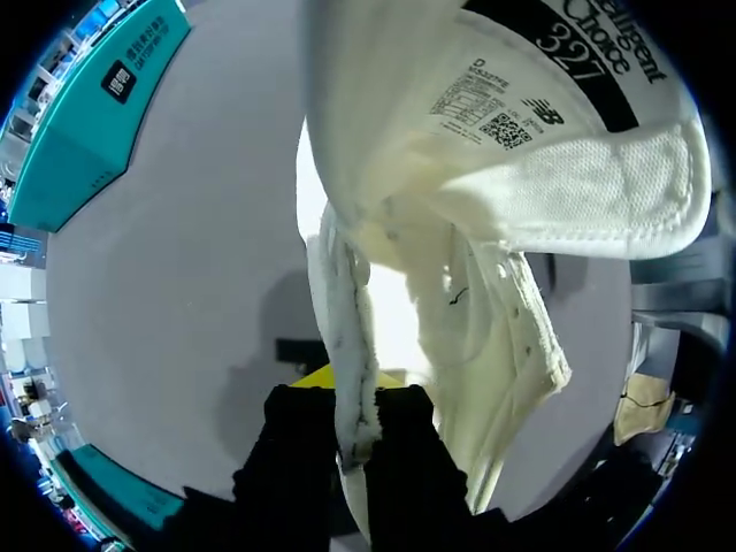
camera to the surface at (250, 147) distance pls
16.6 centimeters.
The surface at (204, 216) is how far from the camera?
16.2 centimeters.
What is the distance between the camera and the surface at (182, 189)?
16.3 centimeters.
How far is the surface at (250, 147) away from the surface at (167, 215)?
9.6 centimeters.
